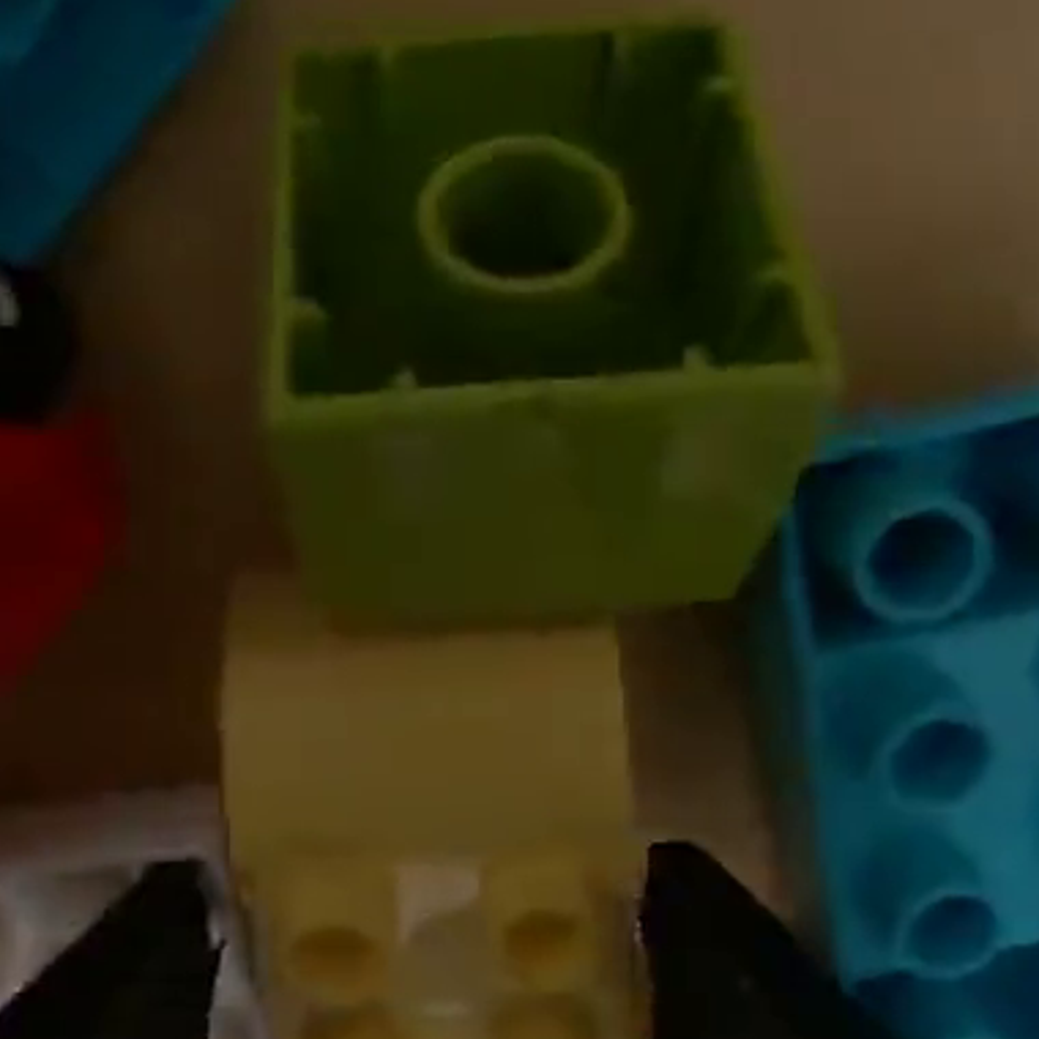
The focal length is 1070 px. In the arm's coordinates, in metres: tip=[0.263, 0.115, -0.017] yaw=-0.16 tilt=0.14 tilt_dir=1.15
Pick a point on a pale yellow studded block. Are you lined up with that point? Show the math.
Pale yellow studded block: at (444, 950)
Where the gripper would land: (433, 908)
Offset right in the picture ≈ 0.000 m
Offset up in the picture ≈ 0.001 m
Picture right, in the arm's axes = (cos(yaw), sin(yaw)) = (cos(-0.16), sin(-0.16)) = (0.987, -0.159)
Picture up, in the arm's axes = (-sin(yaw), cos(yaw)) = (0.159, 0.987)
Move = offset right · picture right + offset up · picture up = 0.000 · (0.987, -0.159) + 0.001 · (0.159, 0.987) = (0.000, 0.001) m
Goal = tip + move = (0.263, 0.115) + (0.000, 0.001) = (0.263, 0.116) m
Length of the move = √(0.000² + 0.001²) = 0.001 m
Lined up (within 0.02 m)? 0.001 < 0.02, so yes
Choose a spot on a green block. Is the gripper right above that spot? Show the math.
Green block: at (542, 468)
Where the gripper would land: (433, 908)
Offset right in the picture ≈ 0.006 m
Offset up in the picture ≈ 0.045 m
Picture right, in the arm's axes = (cos(yaw), sin(yaw)) = (cos(-0.16), sin(-0.16)) = (0.987, -0.159)
Picture up, in the arm's axes = (-sin(yaw), cos(yaw)) = (0.159, 0.987)
Move = offset right · picture right + offset up · picture up = 0.006 · (0.987, -0.159) + 0.045 · (0.159, 0.987) = (0.013, 0.043) m
Goal = tip + move = (0.263, 0.115) + (0.013, 0.043) = (0.276, 0.158) m
Length of the move = √(0.013² + 0.043²) = 0.045 m
Lined up (within 0.02 m)? 0.045 ≥ 0.02, so no
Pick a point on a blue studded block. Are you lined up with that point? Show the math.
Blue studded block: at (1029, 745)
Where the gripper would land: (433, 908)
Offset right in the picture ≈ 0.045 m
Offset up in the picture ≈ 0.020 m
Picture right, in the arm's axes = (cos(yaw), sin(yaw)) = (cos(-0.16), sin(-0.16)) = (0.987, -0.159)
Picture up, in the arm's axes = (-sin(yaw), cos(yaw)) = (0.159, 0.987)
Move = offset right · picture right + offset up · picture up = 0.045 · (0.987, -0.159) + 0.020 · (0.159, 0.987) = (0.048, 0.013) m
Goal = tip + move = (0.263, 0.115) + (0.048, 0.013) = (0.311, 0.128) m
Length of the move = √(0.048² + 0.013²) = 0.050 m
Lined up (within 0.02 m)? 0.050 ≥ 0.02, so no
